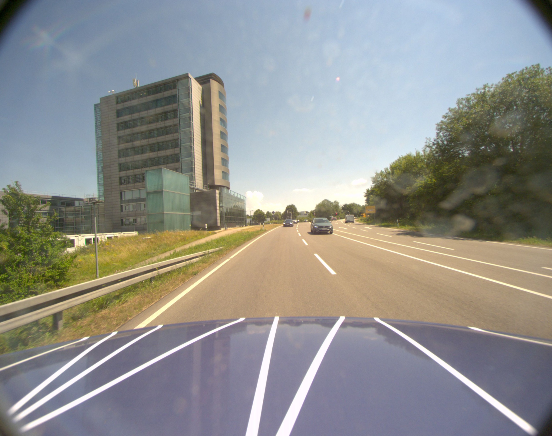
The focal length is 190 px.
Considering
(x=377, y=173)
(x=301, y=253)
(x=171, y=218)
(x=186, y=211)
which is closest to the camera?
(x=301, y=253)

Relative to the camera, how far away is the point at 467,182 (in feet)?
66.2

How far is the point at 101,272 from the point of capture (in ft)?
46.0

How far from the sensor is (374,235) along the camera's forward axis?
1748cm

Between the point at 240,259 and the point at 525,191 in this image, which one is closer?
the point at 240,259

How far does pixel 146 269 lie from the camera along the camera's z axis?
7.08 meters

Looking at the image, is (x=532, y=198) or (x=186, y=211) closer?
(x=532, y=198)

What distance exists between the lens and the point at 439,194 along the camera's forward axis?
26760 millimetres

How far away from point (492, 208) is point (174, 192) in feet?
124

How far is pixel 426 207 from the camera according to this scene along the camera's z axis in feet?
86.9

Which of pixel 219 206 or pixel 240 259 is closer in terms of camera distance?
pixel 240 259

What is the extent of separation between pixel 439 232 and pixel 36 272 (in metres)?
28.4

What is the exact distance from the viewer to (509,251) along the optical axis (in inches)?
343

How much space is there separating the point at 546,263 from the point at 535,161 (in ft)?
38.5

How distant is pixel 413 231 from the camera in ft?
64.2

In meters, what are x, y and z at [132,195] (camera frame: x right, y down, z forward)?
(-36.67, -6.35, 49.11)

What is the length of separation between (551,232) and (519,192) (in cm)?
320

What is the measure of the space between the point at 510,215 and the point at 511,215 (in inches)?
30.1

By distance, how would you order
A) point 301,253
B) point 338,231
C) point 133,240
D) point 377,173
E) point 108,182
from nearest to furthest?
point 301,253, point 338,231, point 133,240, point 377,173, point 108,182

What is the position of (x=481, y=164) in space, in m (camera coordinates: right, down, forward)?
(17.56, -4.74, 16.62)

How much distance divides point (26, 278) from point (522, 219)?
93.8 feet

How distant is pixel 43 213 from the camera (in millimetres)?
10501

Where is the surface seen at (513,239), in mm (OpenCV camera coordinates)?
(14555, 1189, 11933)
